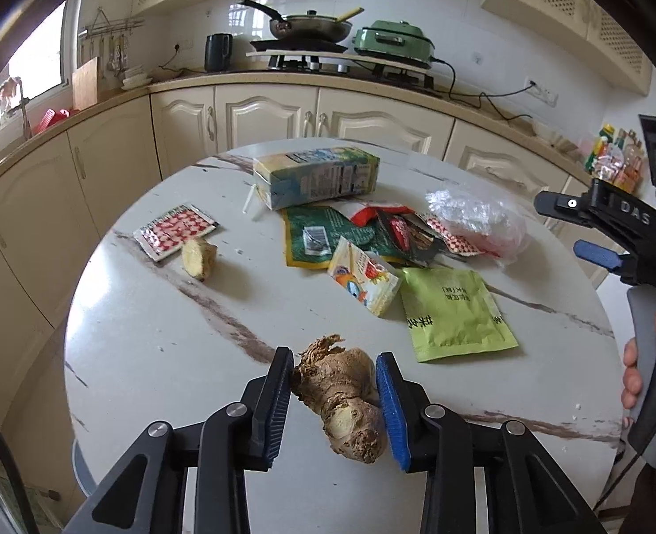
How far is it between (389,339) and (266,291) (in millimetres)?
96

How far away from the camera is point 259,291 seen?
207 millimetres

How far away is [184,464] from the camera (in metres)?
0.06

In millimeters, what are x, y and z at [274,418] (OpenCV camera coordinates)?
(-17, 47, 78)

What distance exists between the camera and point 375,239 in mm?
248

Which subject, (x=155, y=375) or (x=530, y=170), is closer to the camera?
(x=155, y=375)

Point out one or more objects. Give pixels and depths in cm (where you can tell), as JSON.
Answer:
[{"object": "yellow snack packet", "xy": [364, 281], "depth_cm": 19.9}, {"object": "pan", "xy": [308, 26]}, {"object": "crumpled clear plastic bag", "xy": [479, 219]}, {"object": "light green sachet", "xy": [452, 315], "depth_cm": 19.9}, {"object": "grey bin", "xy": [83, 479]}, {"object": "red-checked blister pack", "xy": [176, 237], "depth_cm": 24.2}]

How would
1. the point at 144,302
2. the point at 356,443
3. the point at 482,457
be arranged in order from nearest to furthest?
the point at 482,457 < the point at 356,443 < the point at 144,302

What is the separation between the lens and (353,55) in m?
0.75

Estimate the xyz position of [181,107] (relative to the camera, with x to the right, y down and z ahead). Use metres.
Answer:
(-0.624, -0.691, 0.941)

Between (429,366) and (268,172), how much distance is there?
0.719 ft

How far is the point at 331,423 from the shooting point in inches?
3.73

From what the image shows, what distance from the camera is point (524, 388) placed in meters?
0.16

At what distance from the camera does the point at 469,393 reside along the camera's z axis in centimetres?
15.9

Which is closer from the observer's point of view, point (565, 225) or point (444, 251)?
point (444, 251)

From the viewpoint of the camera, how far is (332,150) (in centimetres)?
30.8

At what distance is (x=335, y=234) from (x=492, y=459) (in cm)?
21.4

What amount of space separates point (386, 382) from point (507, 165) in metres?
0.88
